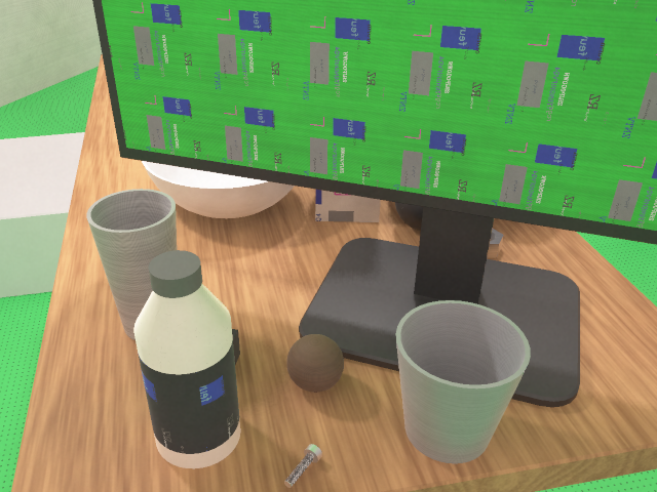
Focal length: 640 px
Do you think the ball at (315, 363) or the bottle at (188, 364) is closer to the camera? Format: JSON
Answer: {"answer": "bottle"}
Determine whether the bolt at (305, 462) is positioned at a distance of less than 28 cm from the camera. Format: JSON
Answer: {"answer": false}
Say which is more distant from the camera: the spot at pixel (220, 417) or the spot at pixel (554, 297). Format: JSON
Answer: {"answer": "spot at pixel (554, 297)"}
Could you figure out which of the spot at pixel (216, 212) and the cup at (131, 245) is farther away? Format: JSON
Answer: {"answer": "spot at pixel (216, 212)"}
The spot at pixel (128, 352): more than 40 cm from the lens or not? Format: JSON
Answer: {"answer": true}
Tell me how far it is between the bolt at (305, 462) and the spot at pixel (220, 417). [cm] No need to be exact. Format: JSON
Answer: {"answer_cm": 6}
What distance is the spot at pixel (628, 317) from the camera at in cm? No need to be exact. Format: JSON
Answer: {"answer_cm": 56}
